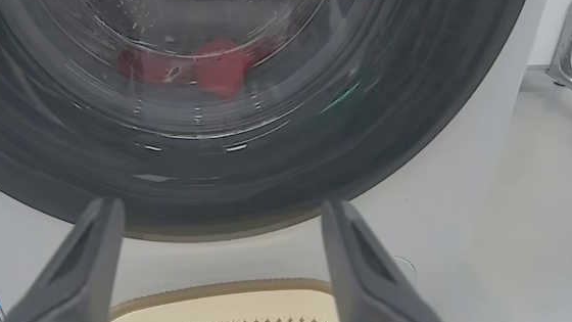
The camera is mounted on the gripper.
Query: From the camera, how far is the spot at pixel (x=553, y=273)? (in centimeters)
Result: Its depth is about 75.6 cm.
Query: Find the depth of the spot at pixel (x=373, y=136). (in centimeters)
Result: Maybe 41.2 cm.
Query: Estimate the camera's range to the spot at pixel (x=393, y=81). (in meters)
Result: It's roughly 0.398 m from the lens.
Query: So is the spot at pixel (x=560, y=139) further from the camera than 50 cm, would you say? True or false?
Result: True
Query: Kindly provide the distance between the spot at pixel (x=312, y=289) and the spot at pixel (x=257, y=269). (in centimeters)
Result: Estimated: 6.1 cm.
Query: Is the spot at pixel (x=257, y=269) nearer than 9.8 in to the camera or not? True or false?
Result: False
